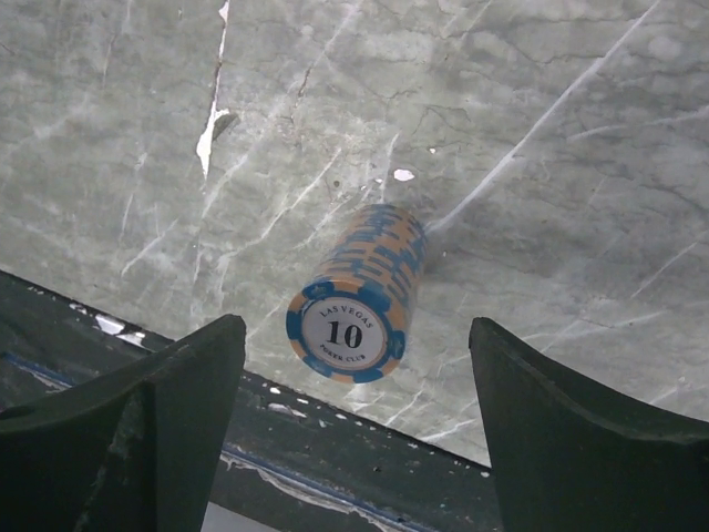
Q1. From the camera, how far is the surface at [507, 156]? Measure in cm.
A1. 18.1 centimeters.

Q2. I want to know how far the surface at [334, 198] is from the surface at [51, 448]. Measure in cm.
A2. 15.7 centimeters.

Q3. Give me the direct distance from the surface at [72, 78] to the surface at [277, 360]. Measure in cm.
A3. 16.3 centimeters.

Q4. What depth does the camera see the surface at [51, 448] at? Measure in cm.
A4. 6.2 centimeters.

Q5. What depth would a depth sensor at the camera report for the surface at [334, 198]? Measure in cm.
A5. 20.7 centimeters.

